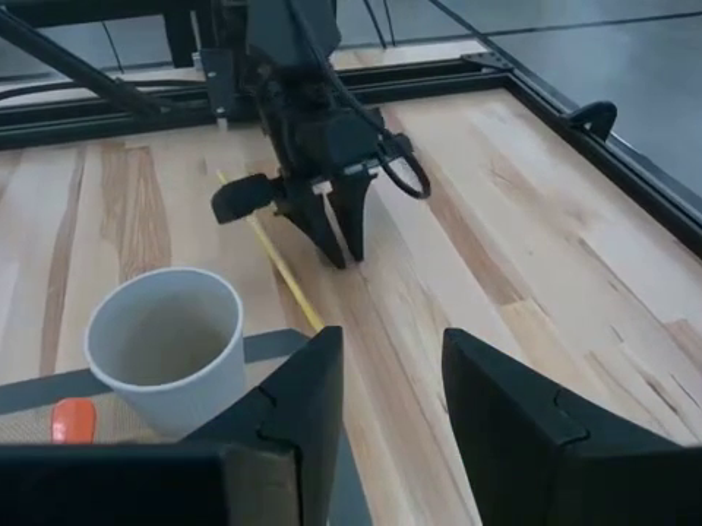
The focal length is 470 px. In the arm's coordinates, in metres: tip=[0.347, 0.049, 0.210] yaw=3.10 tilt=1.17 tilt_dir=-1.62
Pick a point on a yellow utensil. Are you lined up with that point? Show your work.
Yellow utensil: pixel (278, 260)
Where the gripper would land if lowered straight down: below the image
Gap right in the image ≈ -0.073 m
Gap up in the image ≈ 0.255 m
Image right, in the arm's axes = (cos(yaw), sin(yaw)) = (cos(3.10), sin(3.10)) = (-0.999, 0.042)
Image up, in the arm's axes = (-sin(yaw), cos(yaw)) = (-0.042, -0.999)
Move = gap right × image right + gap up × image up = -0.073 × (-0.999, 0.042) + 0.255 × (-0.042, -0.999) = (0.062, -0.258) m
Goal = tip + move = (0.347, 0.049) + (0.062, -0.258) = (0.409, -0.209) m
Length of the move = √(0.062² + (-0.258)²) = 0.265 m
Lined up (within 0.02 m)? 0.265 ≥ 0.02, so no
